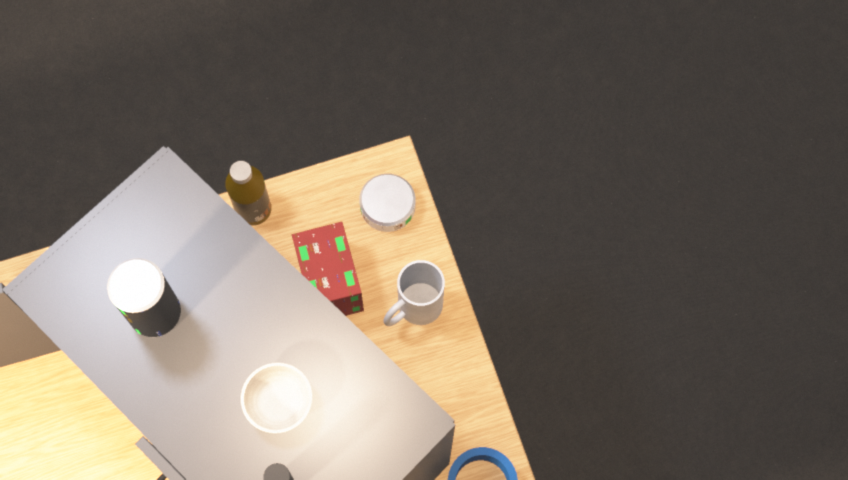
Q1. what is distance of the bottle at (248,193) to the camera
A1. approx. 6.1 feet

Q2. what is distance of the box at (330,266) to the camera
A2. approx. 6.1 feet

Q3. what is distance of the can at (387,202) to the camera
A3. approx. 6.4 feet

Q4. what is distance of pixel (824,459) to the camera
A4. approx. 8.9 feet

